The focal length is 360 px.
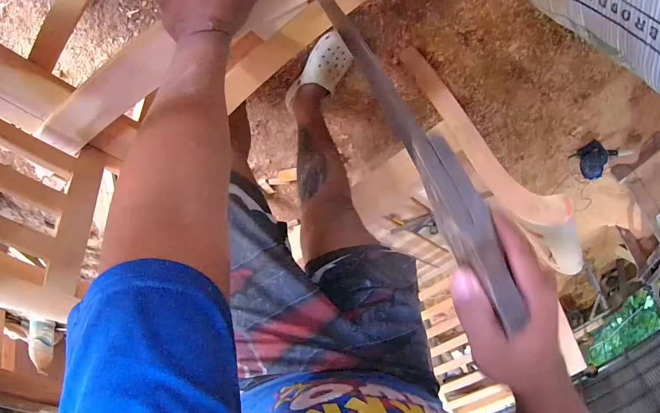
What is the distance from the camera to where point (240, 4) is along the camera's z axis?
1.063 ft

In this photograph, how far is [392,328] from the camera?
488 mm

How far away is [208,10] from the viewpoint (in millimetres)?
311

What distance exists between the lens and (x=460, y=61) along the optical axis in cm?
97.0

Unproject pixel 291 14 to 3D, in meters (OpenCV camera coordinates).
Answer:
(-0.050, -0.237, 0.393)

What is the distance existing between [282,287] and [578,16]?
0.862 m

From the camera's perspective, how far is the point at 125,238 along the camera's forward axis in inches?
7.57

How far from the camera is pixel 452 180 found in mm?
208

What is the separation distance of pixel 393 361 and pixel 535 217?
348mm

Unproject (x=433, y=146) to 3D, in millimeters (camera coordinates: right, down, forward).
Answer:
(64, -37, 213)

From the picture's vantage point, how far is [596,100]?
122.2cm

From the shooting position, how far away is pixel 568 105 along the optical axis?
121.3 centimetres

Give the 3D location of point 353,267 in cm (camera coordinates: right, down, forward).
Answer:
(3.8, 9.7, 56.6)

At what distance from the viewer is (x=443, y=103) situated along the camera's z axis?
75.9 centimetres

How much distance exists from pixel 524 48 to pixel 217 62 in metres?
1.048

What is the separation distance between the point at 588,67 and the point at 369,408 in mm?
1456

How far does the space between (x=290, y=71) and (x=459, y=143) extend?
0.487 meters
